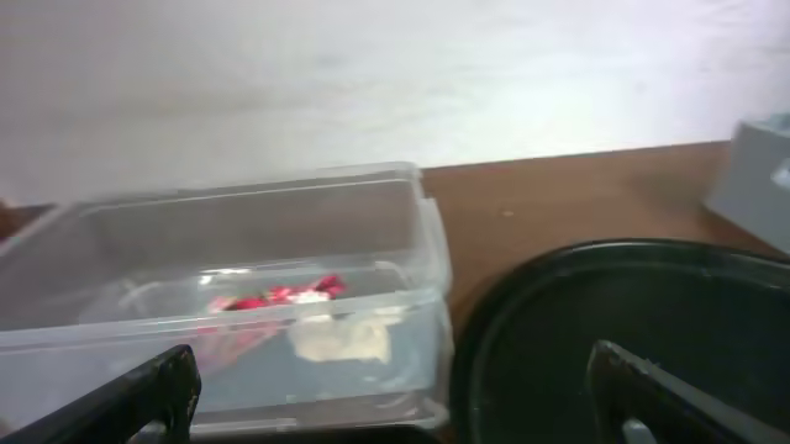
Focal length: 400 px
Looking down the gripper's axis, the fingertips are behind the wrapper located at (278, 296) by 21 cm.
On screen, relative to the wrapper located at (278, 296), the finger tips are lower.
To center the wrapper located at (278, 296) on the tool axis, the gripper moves 10 cm to the left and 14 cm down.
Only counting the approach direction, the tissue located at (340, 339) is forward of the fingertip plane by 13 cm.
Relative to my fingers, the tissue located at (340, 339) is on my left.
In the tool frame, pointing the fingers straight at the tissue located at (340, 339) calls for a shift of 4 cm to the left and 11 cm down.
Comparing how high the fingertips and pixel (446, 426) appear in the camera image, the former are higher.
